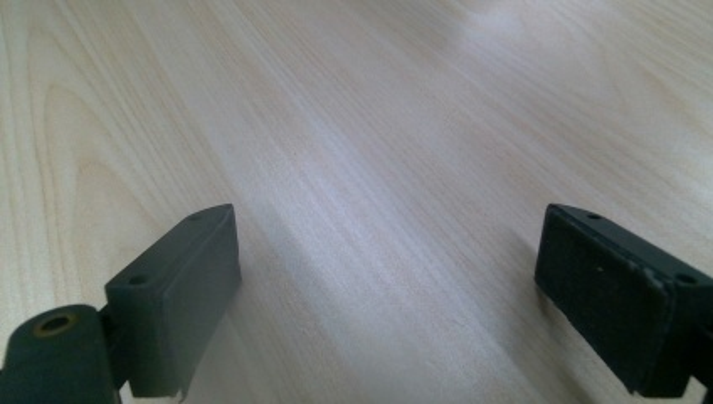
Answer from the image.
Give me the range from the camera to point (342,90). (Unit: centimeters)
13.6 cm
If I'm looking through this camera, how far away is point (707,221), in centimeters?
10.9 cm
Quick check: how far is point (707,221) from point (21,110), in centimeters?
23.1 cm
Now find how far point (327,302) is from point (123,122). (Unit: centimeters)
9.8 cm
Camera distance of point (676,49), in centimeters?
14.4 cm
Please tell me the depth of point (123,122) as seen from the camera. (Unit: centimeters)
12.9 cm
